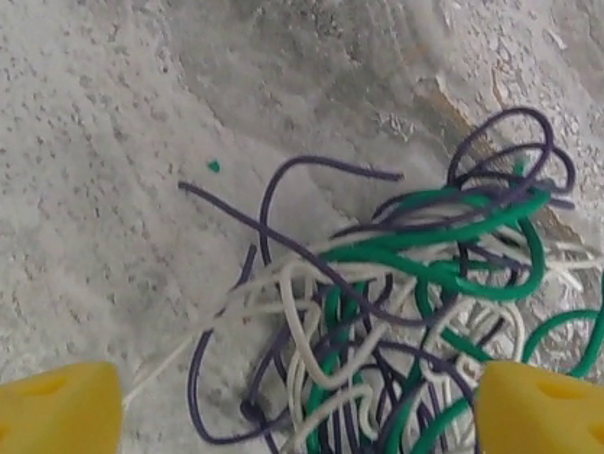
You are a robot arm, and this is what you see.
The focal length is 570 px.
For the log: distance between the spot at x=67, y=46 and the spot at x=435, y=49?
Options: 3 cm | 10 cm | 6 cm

10 cm

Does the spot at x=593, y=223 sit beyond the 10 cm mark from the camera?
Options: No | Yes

Yes

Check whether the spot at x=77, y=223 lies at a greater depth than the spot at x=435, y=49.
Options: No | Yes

No

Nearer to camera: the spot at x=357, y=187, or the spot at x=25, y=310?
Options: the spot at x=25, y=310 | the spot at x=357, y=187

the spot at x=25, y=310

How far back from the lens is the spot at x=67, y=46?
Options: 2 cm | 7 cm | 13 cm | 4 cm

13 cm

